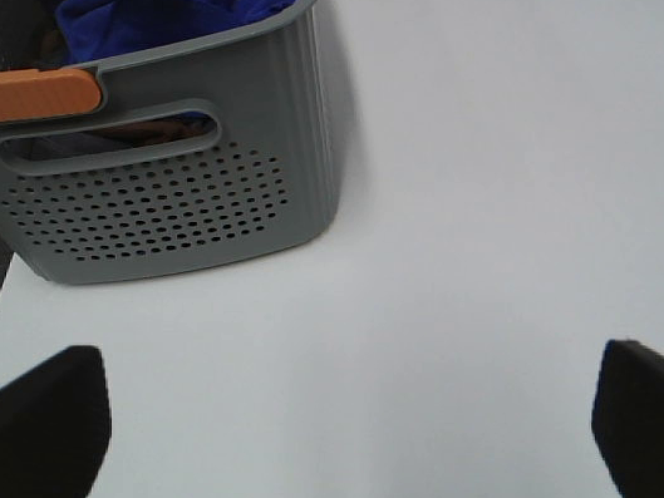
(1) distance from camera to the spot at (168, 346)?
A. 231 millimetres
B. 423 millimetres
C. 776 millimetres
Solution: B
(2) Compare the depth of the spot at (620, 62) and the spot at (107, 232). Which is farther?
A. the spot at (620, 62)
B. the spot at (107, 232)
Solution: A
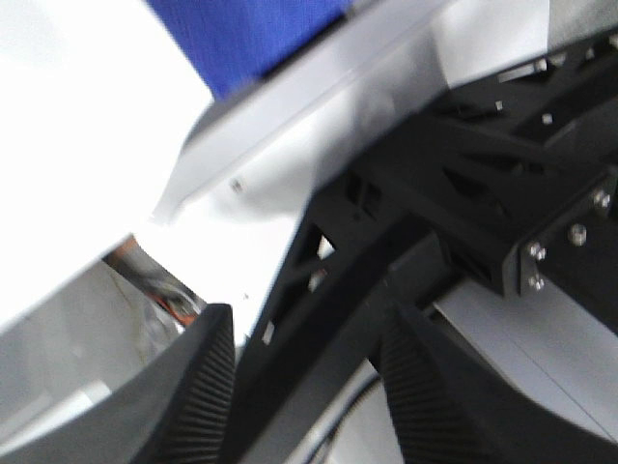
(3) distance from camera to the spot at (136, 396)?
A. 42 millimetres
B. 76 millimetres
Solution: B
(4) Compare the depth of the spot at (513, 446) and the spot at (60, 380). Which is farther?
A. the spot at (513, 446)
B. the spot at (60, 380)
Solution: B
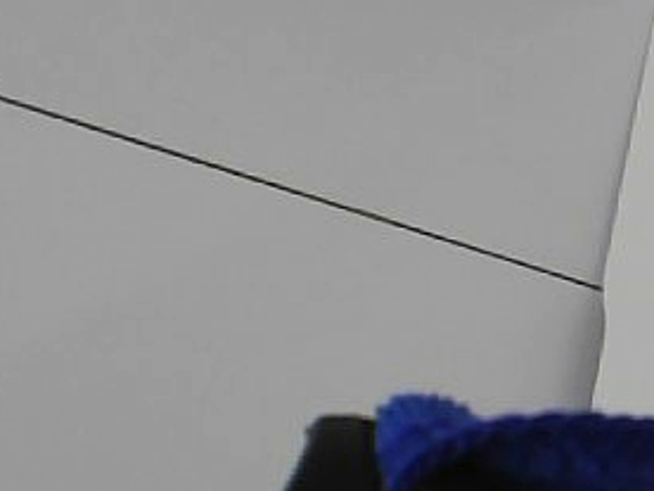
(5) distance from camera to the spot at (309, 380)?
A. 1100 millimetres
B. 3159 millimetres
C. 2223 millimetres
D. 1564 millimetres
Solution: A
